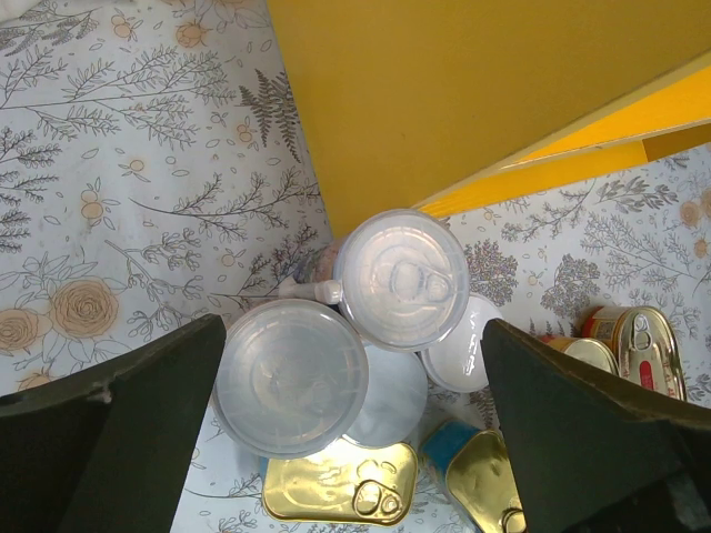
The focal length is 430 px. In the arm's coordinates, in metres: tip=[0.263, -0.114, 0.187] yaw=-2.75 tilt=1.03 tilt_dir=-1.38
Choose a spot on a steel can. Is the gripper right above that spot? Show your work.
Steel can: pixel (638, 333)
Going straight down, the gripper lands at: (321, 325)
Offset right in the picture ≈ 0.292 m
Offset up in the picture ≈ -0.009 m
Picture right, in the arm's axes = (cos(yaw), sin(yaw)) = (cos(-2.75), sin(-2.75)) = (-0.924, -0.382)
Picture up, in the arm's axes = (-sin(yaw), cos(yaw)) = (0.382, -0.924)
Move = offset right × picture right + offset up × picture up = 0.292 × (-0.924, -0.382) + (-0.009) × (0.382, -0.924) = (-0.273, -0.103) m
Target = tip + move = (0.263, -0.114) + (-0.273, -0.103) = (-0.010, -0.217) m
Length of the move = √((-0.273)² + (-0.103)²) = 0.292 m
Lined up (within 0.02 m)? 0.292 ≥ 0.02, so no
